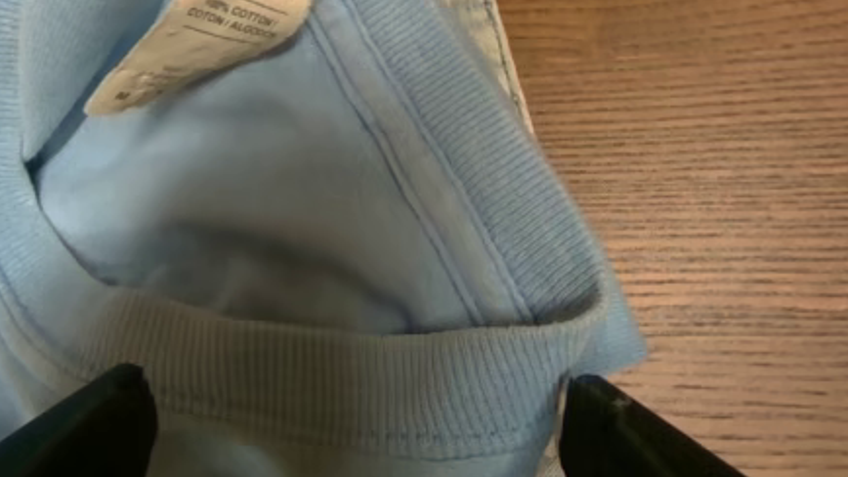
Which one is closer to the fingertips here, the T-shirt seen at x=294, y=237 or the white label?
=> The T-shirt.
